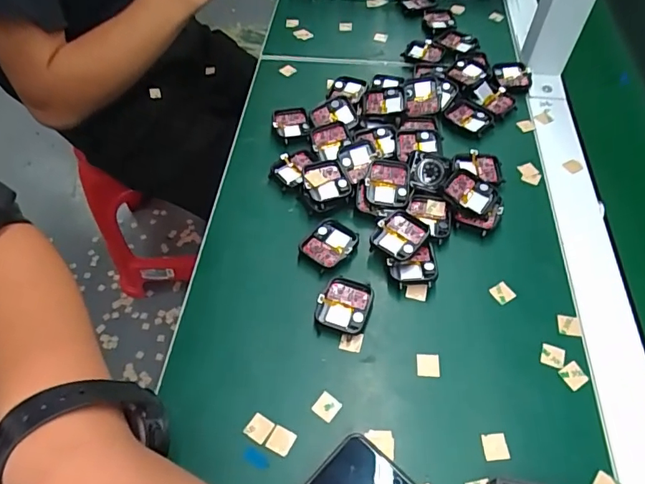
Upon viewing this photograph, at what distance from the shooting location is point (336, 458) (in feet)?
0.943

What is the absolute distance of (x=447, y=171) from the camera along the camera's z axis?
1.357 ft

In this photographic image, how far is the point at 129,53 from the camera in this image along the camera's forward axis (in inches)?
24.28

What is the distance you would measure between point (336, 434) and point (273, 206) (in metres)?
0.202

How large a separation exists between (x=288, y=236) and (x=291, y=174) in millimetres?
65

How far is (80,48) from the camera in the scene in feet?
1.906

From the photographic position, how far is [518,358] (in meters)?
0.340

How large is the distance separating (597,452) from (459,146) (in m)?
0.274

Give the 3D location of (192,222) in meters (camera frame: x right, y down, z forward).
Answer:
(-0.352, -0.053, 1.296)

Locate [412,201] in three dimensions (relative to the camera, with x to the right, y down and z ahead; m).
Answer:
(0.078, -0.035, 0.409)

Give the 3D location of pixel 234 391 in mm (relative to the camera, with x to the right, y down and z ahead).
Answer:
(-61, 102, 327)

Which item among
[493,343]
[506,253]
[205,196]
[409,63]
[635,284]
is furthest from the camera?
[635,284]

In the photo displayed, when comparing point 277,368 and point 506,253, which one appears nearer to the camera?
point 277,368

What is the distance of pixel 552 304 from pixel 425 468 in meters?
0.158

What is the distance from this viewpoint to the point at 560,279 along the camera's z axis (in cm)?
37.0

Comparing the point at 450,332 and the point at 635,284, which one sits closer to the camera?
the point at 450,332

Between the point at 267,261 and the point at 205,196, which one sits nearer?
the point at 267,261

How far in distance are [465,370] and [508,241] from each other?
12.3 centimetres

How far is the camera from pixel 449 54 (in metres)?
0.535

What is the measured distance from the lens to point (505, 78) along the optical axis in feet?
1.686

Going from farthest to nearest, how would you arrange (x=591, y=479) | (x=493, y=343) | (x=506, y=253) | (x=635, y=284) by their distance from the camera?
(x=635, y=284) > (x=506, y=253) > (x=493, y=343) > (x=591, y=479)

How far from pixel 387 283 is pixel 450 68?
0.268 meters

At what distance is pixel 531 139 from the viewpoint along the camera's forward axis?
1.565ft
